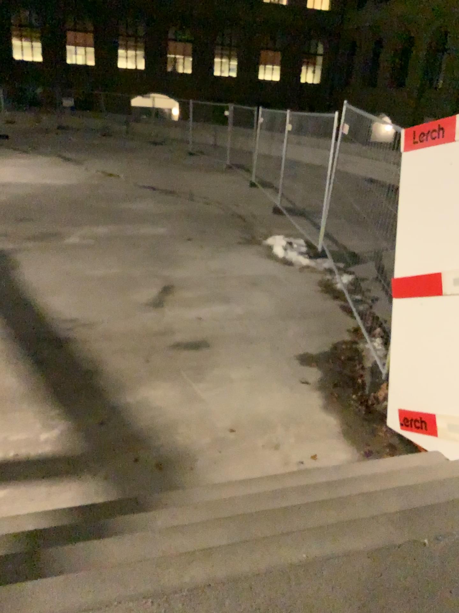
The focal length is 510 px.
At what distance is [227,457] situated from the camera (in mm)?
3371

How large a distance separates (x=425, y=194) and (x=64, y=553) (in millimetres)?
2857

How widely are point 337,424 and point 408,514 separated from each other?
5.57 feet

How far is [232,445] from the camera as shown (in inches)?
138

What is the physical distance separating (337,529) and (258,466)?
4.15 feet

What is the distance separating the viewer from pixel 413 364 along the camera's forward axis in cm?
348

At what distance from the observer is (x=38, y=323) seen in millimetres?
4938

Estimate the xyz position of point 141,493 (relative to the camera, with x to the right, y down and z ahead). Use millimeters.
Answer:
(-491, 1085, 2883)

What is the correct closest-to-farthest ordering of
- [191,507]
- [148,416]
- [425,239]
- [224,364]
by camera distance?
1. [191,507]
2. [425,239]
3. [148,416]
4. [224,364]

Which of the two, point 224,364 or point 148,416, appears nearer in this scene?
point 148,416

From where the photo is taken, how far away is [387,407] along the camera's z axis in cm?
367

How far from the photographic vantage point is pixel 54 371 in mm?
4164

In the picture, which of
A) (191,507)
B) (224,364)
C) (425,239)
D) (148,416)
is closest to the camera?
(191,507)

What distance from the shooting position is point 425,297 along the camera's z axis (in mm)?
3395

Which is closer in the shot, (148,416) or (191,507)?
(191,507)

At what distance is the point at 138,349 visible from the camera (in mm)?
4613

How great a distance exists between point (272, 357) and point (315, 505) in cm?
238

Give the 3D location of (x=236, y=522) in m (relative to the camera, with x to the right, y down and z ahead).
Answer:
(0.04, 0.96, 2.23)

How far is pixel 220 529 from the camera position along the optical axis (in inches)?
84.4

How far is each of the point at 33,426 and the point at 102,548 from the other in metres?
1.65

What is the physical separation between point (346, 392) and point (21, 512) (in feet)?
8.44

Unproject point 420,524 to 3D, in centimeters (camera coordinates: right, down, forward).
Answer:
(75, 87, 200)
